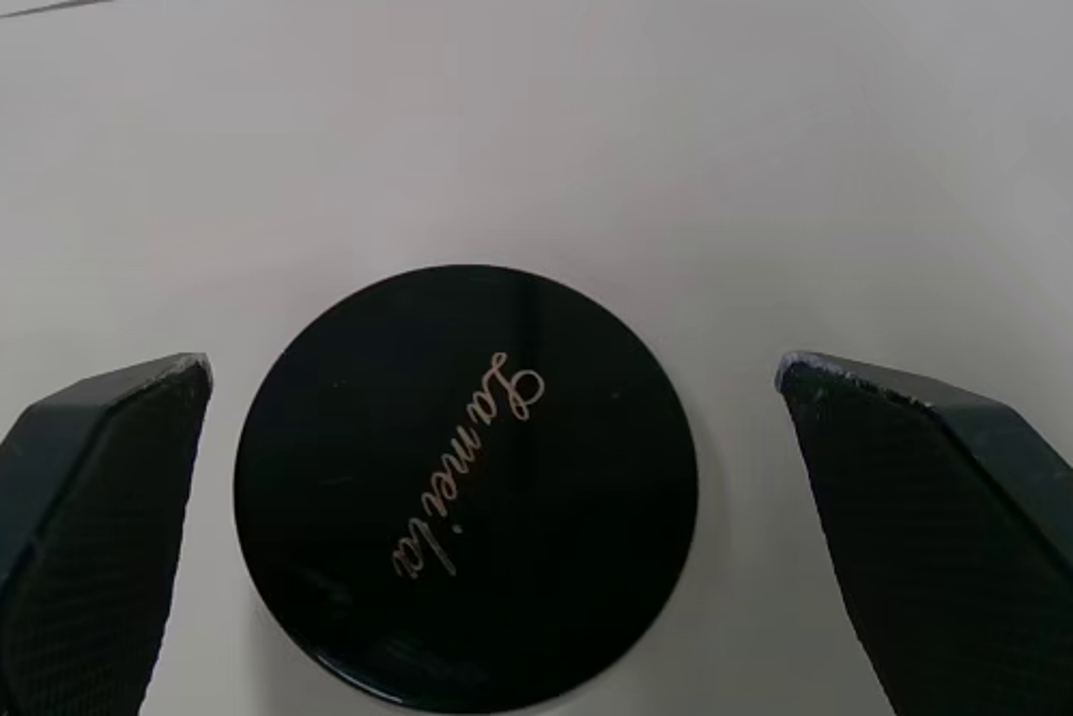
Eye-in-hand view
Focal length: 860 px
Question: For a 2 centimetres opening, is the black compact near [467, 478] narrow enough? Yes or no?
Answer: no

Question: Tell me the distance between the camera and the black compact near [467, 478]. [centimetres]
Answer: 9.1 centimetres.

